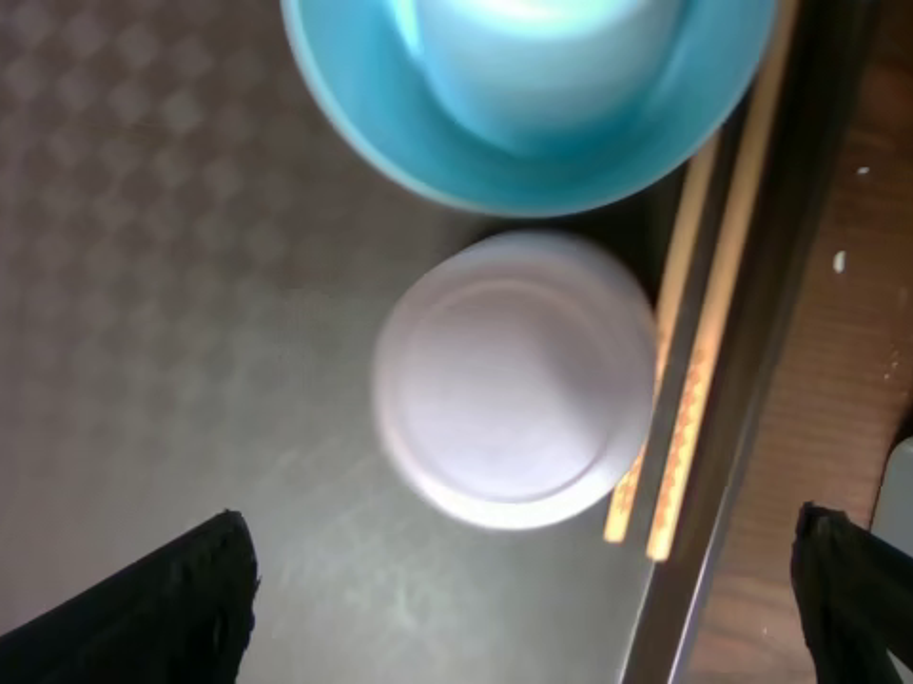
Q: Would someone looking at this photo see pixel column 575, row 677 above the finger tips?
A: no
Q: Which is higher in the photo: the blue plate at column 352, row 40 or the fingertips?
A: the blue plate at column 352, row 40
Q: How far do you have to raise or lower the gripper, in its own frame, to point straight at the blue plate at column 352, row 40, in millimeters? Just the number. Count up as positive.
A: 76
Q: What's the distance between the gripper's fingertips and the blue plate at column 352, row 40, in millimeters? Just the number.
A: 146
